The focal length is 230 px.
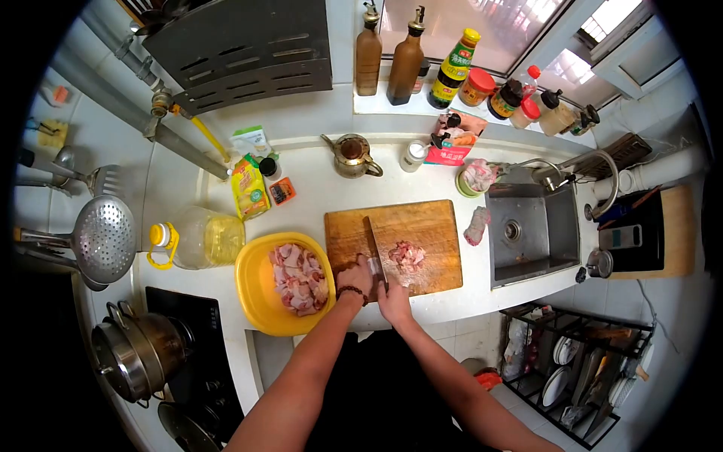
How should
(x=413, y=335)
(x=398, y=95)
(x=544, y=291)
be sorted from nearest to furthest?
1. (x=413, y=335)
2. (x=398, y=95)
3. (x=544, y=291)

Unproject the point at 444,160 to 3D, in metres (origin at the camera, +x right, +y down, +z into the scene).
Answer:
(0.244, -0.189, 0.681)

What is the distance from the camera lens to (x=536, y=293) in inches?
27.93

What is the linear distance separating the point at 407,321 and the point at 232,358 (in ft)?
2.079

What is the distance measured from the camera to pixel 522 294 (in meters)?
0.690

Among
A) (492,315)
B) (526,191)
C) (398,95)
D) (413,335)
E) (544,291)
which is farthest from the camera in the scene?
(492,315)

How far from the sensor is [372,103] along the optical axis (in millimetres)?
568

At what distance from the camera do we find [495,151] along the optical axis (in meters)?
0.723

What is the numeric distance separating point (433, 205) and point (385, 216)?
149mm

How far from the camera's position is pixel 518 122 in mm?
567

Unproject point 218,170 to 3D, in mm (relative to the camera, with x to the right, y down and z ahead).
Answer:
(-472, -160, 613)

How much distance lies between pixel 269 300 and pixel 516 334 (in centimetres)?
145.7

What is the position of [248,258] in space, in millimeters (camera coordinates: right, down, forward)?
(-326, 103, 569)

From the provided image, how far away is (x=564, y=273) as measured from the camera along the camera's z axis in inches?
28.74

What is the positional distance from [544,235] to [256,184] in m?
1.313

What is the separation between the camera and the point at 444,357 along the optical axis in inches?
15.44

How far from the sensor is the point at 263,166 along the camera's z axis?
0.626 metres

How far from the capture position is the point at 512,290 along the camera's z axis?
2.254ft

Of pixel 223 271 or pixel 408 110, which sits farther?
pixel 223 271

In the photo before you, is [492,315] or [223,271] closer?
[223,271]

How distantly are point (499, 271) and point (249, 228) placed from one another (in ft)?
3.310

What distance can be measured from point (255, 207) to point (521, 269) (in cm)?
112.4

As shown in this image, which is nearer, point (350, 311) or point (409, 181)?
point (350, 311)
